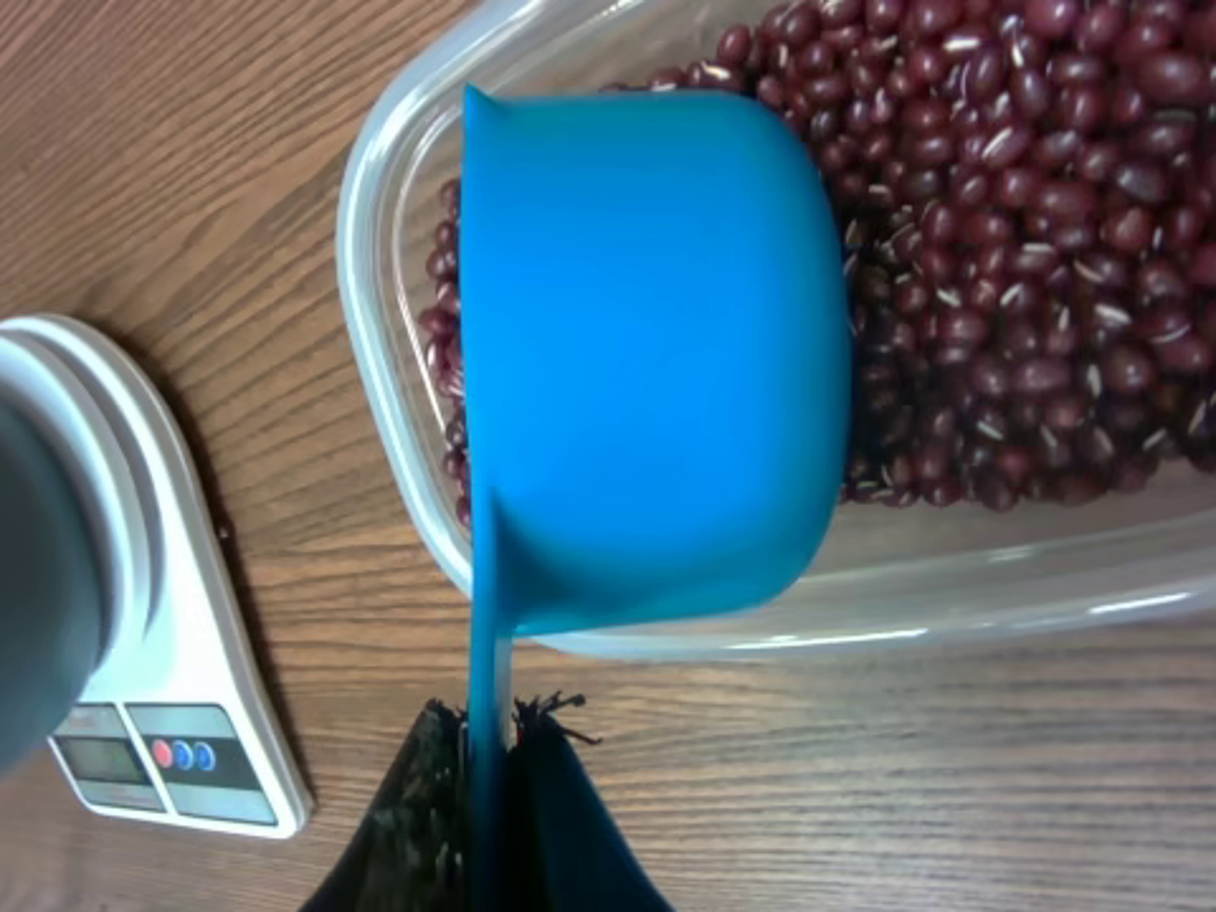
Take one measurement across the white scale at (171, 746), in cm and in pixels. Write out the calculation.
Physical size ≈ 21.7 cm
Edge pixels: (22, 318), (199, 828)
Size in pixels = √((199 − 22)² + (828 − 318)²) = 540 px
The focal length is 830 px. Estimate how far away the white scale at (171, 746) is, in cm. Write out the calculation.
Distance from the camera = focal length × physical size / size in pixels = 830 × 21.7 / 540 = 33.4 cm
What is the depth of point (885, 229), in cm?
13.6
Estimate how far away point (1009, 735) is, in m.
0.186
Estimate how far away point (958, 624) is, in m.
0.123
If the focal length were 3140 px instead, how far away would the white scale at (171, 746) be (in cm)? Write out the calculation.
Distance from the camera = focal length × physical size / size in pixels = 3140 × 21.7 / 540 = 126.2 cm
